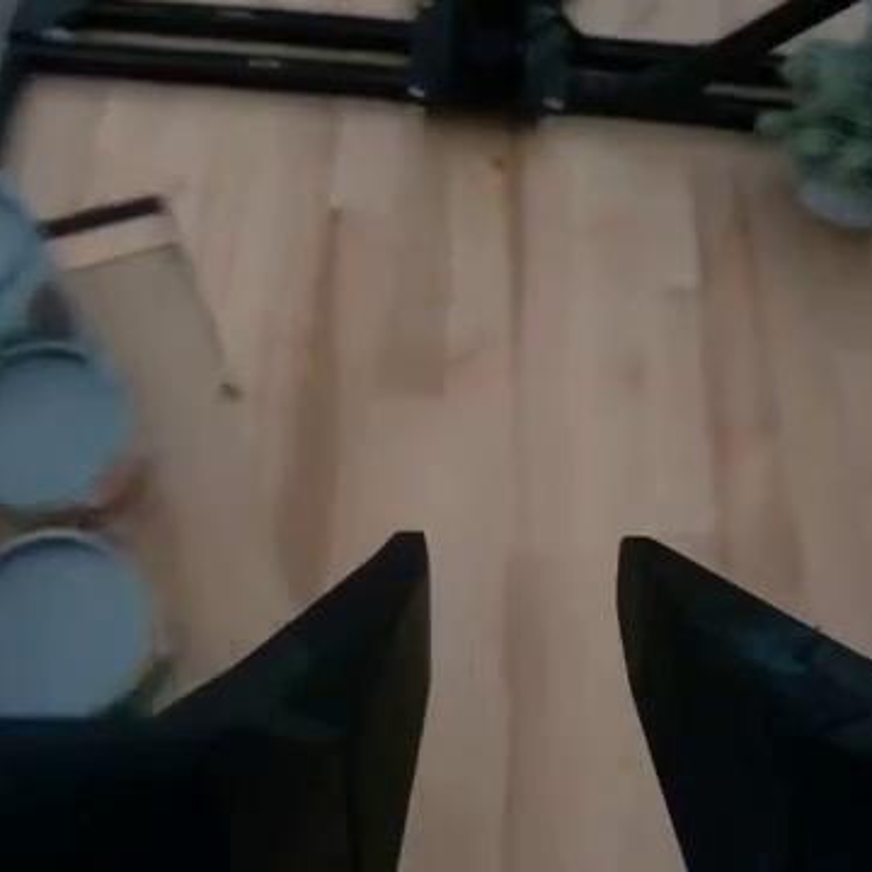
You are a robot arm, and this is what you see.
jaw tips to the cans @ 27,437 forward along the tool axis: 0.164 m
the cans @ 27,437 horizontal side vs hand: left
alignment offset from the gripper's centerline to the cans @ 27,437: left: 0.167 m and down: 0.037 m
